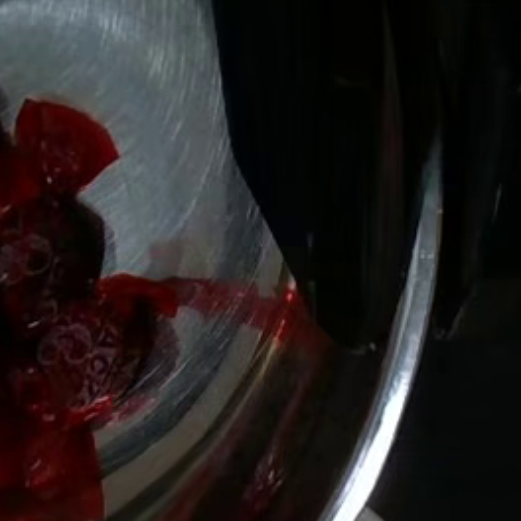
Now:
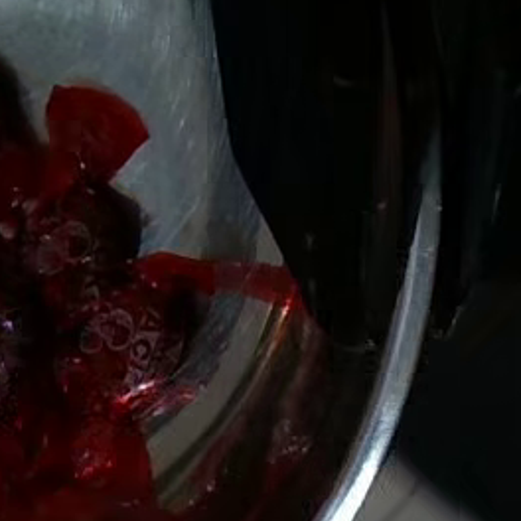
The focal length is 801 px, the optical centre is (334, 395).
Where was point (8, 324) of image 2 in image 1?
moved
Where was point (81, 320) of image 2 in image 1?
moved
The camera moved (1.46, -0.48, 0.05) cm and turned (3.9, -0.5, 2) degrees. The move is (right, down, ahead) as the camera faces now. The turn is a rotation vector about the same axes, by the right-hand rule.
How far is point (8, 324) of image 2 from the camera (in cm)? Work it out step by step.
Same point in image 1: it moved, so can't triangulate
Estimated depth ≈ 15.5 cm
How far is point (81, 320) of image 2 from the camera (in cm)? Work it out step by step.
Same point in image 1: it moved, so can't triangulate
Estimated depth ≈ 13.8 cm
